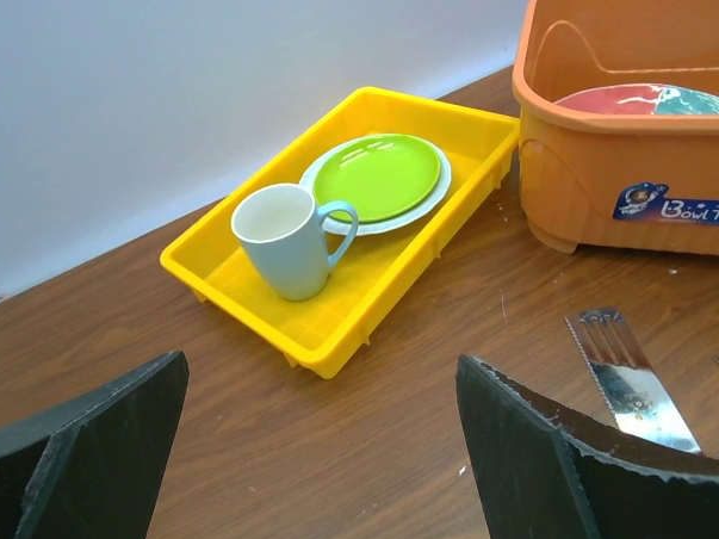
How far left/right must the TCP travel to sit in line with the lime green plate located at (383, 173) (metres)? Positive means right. +0.056
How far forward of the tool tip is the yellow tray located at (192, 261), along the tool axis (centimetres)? 29.7
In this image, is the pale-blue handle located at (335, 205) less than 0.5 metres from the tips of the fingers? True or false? True.
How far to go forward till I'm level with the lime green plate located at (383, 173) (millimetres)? 386
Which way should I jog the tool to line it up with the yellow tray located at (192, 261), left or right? left
